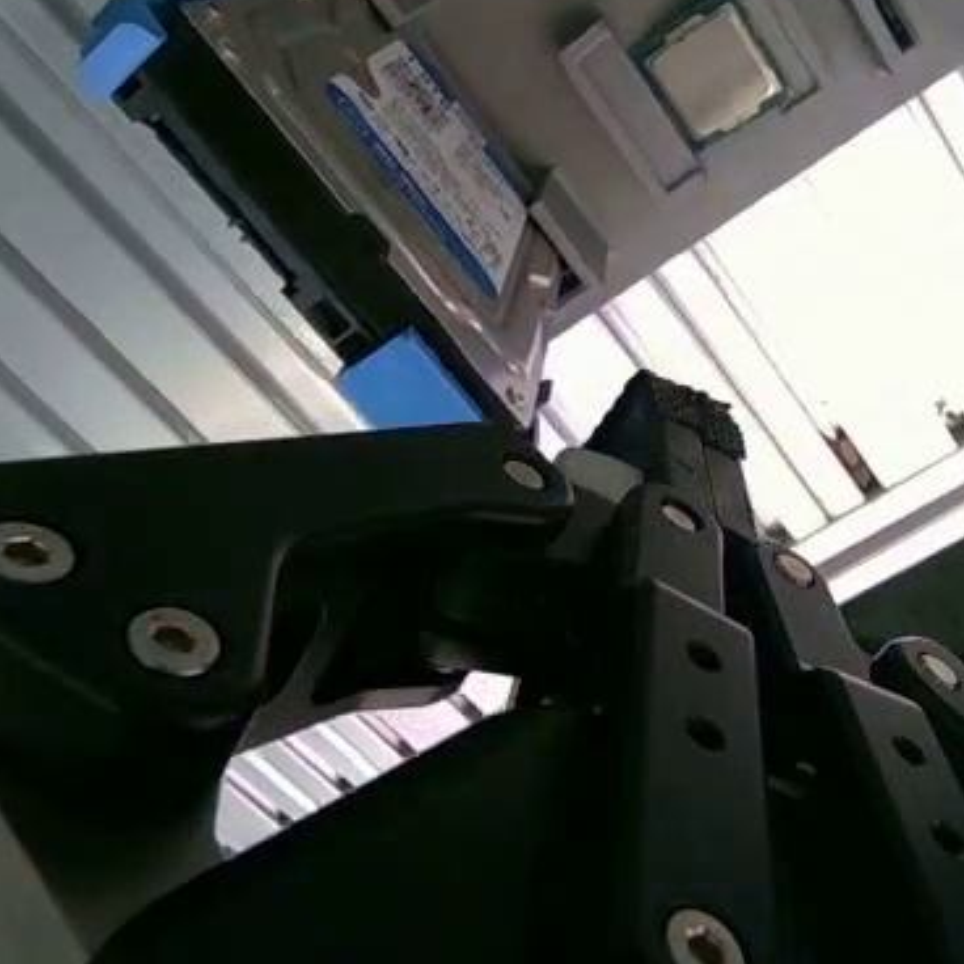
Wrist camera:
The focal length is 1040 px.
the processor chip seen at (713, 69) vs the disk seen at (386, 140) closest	the disk
